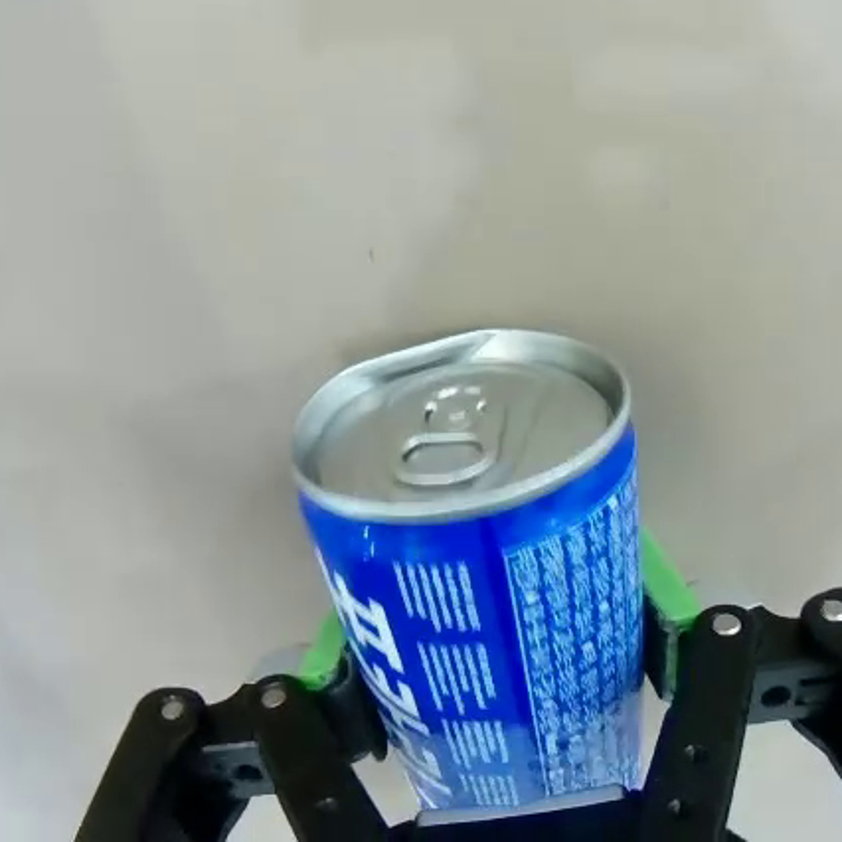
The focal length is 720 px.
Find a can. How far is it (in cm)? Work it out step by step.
Location: (469, 461)
Edges: (330, 589), (638, 550)
Span in the image = sqrt((638 - 330)**2 + (589 - 550)**2) = 310 px
Physical span ~ 4.6 cm
Distance = focal length * physical span / span in the image = 720 * 4.6 / 310 = 10.7 cm
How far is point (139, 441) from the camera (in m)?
0.14
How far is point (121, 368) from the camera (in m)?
0.14
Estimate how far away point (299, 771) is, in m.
0.08
